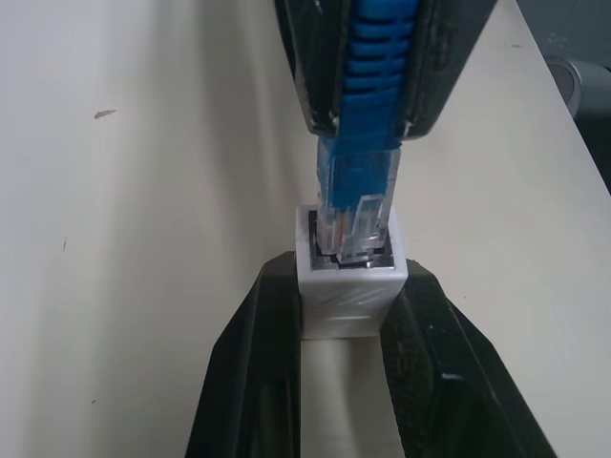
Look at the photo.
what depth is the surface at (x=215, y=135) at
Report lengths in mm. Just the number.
128
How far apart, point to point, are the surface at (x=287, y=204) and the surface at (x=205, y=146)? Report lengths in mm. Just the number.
35
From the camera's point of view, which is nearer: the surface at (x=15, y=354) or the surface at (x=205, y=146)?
surface at (x=15, y=354)
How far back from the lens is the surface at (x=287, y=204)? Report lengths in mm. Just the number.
116
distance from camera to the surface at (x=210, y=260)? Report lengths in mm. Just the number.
105
